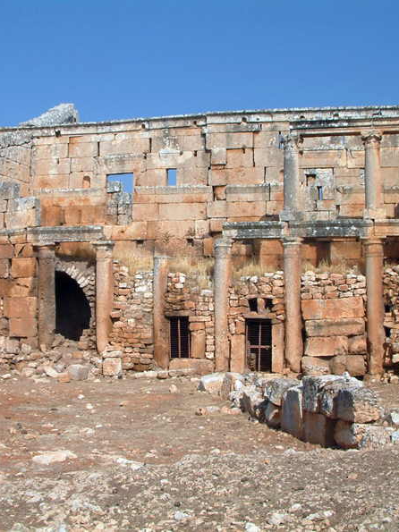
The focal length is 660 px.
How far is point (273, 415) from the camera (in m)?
9.95
